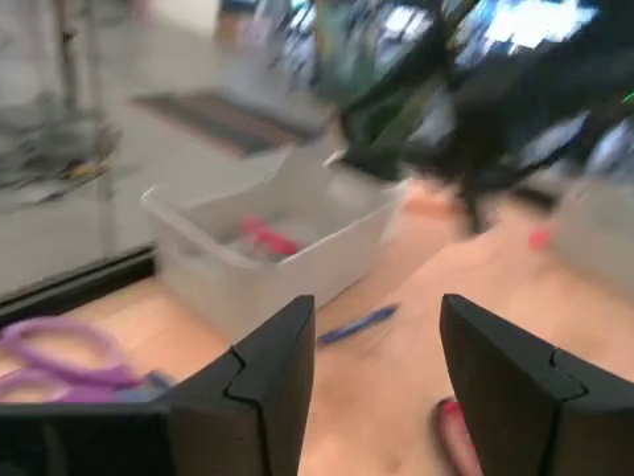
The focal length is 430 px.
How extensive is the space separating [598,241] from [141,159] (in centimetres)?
252.8

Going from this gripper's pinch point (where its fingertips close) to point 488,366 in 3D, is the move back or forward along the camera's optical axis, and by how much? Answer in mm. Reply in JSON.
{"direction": "back", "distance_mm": 31}

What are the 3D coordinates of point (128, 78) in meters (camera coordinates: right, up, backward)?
(-1.506, 1.278, -3.516)

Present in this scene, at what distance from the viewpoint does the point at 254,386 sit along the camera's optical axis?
2.46 inches

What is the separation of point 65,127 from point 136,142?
396 mm

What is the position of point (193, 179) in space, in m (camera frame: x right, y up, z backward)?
(-0.687, 0.329, -2.439)

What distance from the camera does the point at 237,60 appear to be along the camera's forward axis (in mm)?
4721

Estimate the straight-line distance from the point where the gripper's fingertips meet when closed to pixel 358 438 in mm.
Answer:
187

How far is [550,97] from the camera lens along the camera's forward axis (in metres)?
0.239

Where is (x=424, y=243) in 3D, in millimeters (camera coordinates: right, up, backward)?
(127, -7, -499)

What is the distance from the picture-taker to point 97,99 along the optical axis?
3003 millimetres

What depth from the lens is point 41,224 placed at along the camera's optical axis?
1806 millimetres

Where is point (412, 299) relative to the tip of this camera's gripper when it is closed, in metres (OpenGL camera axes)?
(0.075, -0.038, -0.294)

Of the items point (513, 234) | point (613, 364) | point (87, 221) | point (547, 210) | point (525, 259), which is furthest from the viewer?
point (87, 221)

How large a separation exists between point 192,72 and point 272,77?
0.987 m

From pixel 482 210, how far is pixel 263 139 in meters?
3.047

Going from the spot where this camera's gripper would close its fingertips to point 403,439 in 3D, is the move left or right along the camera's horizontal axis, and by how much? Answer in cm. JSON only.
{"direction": "right", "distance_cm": 3.9}

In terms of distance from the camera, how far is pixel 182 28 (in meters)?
4.730

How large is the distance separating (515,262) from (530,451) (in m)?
0.472

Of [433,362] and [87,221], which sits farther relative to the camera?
[87,221]

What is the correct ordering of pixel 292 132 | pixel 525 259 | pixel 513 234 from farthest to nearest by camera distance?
pixel 292 132 > pixel 513 234 > pixel 525 259

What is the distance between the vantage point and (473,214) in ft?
0.968

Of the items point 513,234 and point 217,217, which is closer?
point 217,217

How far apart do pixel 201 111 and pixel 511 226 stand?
10.979ft

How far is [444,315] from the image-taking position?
107mm

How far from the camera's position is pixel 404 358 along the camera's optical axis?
1.085 feet

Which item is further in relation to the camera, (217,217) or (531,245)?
(531,245)
